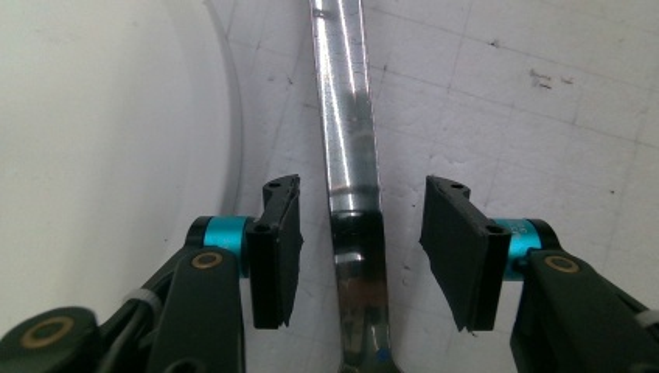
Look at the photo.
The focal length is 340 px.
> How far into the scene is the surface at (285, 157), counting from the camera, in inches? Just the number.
4.6
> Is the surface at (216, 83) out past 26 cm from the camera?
No.
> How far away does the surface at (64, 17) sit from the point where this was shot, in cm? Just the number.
10.6
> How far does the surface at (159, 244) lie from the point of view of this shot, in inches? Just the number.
4.2
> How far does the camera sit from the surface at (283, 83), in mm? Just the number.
118
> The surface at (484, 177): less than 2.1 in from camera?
No.
